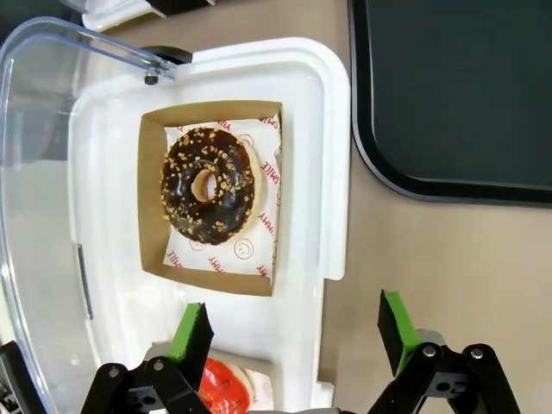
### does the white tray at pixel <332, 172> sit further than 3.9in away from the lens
yes

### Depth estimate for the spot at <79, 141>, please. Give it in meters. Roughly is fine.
0.31m

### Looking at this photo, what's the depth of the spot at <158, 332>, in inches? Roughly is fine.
12in

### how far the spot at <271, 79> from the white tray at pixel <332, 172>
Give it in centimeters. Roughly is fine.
9cm

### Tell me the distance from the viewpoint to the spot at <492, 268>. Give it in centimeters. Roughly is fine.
21cm

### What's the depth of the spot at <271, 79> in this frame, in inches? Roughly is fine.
9in

